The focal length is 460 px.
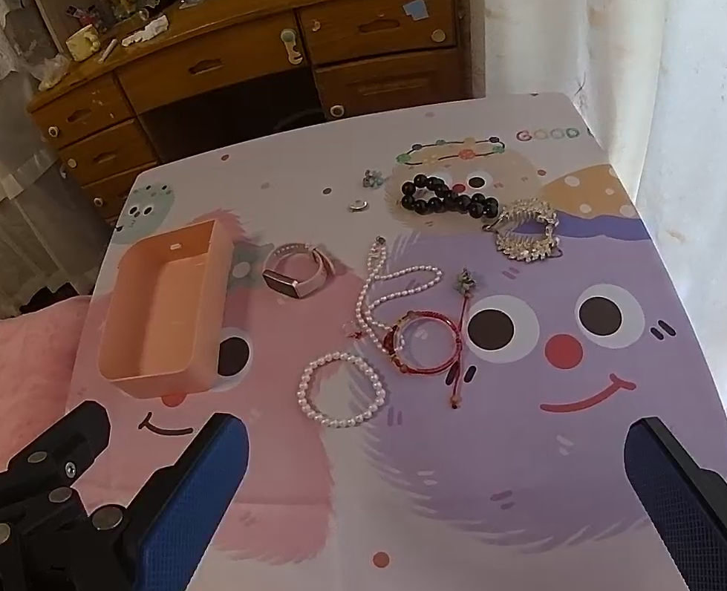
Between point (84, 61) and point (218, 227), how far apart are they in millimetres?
1071

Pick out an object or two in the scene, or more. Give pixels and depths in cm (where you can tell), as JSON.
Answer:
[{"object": "red cord bracelet", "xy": [428, 342]}, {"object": "black bead bracelet", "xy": [449, 200]}, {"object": "cartoon-printed tabletop", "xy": [490, 566], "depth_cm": 28.7}, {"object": "pearl necklace", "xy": [387, 289]}, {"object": "white pearl bracelet", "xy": [341, 387]}]

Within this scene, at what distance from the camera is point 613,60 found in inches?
15.39

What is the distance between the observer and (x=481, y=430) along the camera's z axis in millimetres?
348

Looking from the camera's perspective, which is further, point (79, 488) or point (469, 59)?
point (469, 59)

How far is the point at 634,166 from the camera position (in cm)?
44.4

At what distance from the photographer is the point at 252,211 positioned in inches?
21.73

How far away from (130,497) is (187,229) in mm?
294

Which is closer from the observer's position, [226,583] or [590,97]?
[226,583]

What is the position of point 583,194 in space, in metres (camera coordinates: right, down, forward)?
(0.244, -0.116, 0.459)

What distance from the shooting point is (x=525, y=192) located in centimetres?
47.6

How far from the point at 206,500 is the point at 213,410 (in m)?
0.345

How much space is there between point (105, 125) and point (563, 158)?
1.188 metres

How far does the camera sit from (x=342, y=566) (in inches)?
12.23

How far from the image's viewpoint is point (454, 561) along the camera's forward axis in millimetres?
295

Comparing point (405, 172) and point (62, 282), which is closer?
point (405, 172)

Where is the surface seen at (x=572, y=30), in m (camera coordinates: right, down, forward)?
(0.275, -0.372, 0.502)

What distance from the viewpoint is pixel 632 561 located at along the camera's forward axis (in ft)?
0.842
